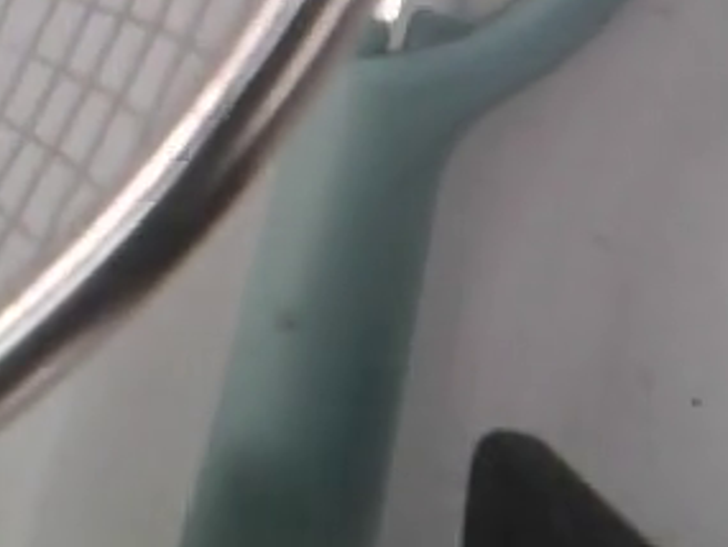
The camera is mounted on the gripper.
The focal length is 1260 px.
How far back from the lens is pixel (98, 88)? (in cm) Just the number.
13.4
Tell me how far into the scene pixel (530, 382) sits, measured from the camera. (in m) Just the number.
0.149
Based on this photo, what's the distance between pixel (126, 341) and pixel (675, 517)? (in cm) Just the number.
6.8
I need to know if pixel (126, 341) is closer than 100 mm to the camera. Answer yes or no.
No
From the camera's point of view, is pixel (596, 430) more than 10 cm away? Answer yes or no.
Yes
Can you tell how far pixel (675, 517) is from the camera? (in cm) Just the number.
15.5
